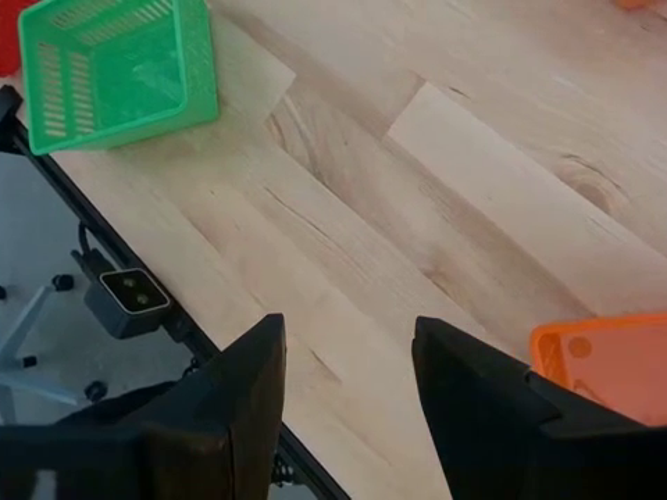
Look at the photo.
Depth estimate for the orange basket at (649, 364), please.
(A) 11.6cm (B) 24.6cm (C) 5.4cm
(B) 24.6cm
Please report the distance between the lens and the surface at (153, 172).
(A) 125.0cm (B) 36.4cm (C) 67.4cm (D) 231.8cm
(B) 36.4cm
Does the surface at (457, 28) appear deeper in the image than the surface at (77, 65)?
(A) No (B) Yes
(A) No
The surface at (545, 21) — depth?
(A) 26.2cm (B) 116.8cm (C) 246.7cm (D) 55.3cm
(A) 26.2cm
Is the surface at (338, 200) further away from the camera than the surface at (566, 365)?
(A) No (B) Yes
(B) Yes
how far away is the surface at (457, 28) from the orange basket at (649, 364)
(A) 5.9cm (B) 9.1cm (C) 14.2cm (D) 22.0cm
(D) 22.0cm
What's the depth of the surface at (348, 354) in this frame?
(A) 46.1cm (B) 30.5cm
(B) 30.5cm
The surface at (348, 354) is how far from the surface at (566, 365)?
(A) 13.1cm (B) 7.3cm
(A) 13.1cm
